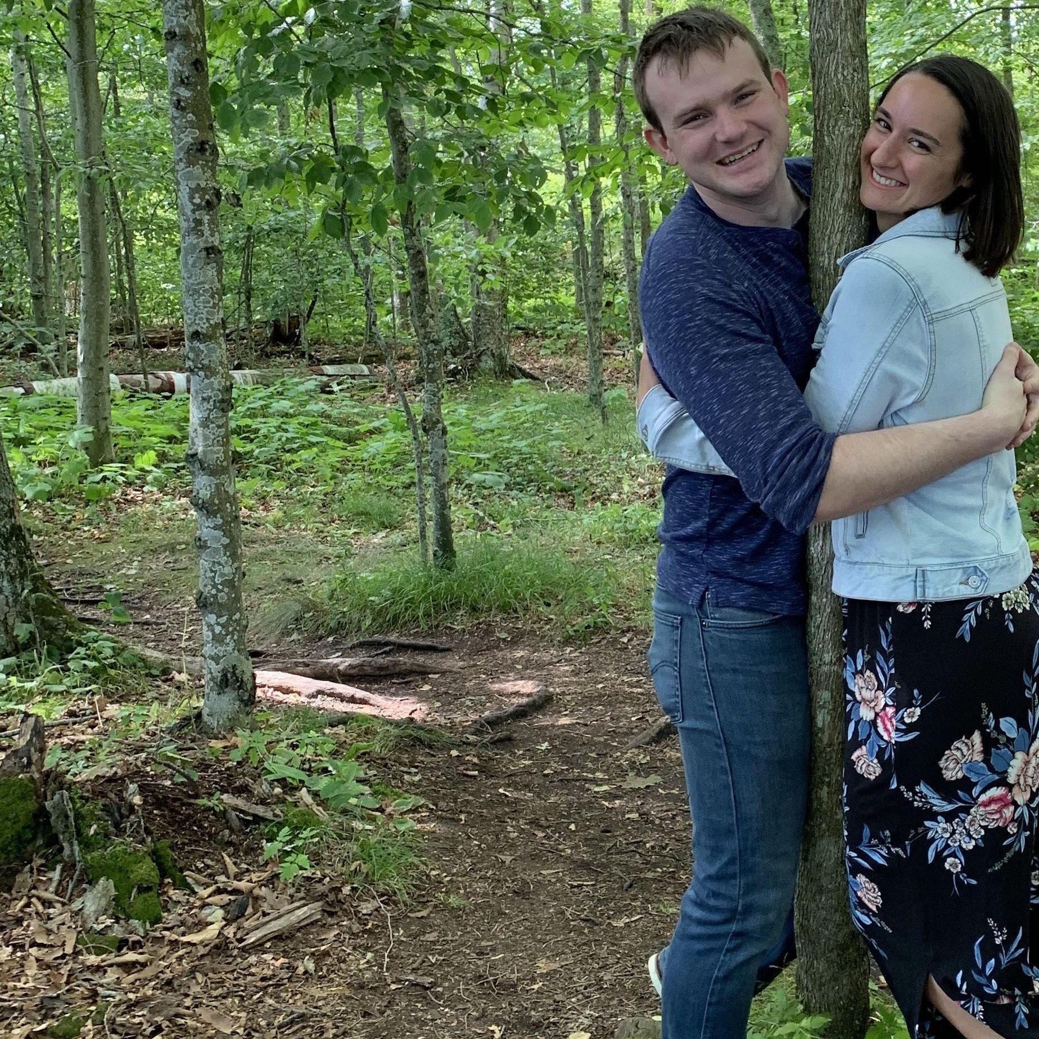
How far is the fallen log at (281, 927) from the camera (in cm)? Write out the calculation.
Opposite edges: (239, 944), (324, 904)
Real size ≈ 29.8 cm
Size in the image = √((324 − 239)² + (944 − 904)²) = 94 px
Focal length ≈ 1150 px
Depth = focal length × real size ÷ size in the image = 1150 × 29.8 ÷ 94 = 364.6 cm
